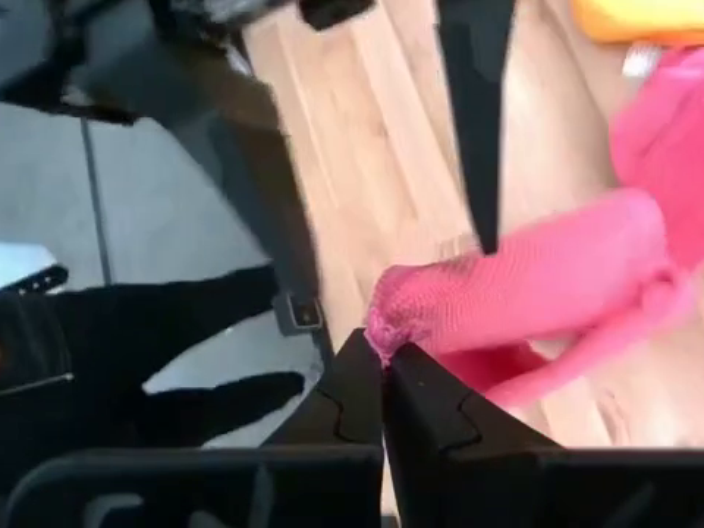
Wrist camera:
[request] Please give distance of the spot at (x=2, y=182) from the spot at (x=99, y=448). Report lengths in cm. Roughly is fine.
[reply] 321 cm
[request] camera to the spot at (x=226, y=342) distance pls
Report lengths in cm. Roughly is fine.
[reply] 178 cm
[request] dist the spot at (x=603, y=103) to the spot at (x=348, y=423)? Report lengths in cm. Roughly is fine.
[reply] 42 cm
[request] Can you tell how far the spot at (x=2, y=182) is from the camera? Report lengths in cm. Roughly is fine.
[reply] 320 cm
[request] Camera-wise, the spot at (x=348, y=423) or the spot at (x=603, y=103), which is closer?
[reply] the spot at (x=348, y=423)
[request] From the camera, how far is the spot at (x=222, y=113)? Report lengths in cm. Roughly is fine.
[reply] 12 cm
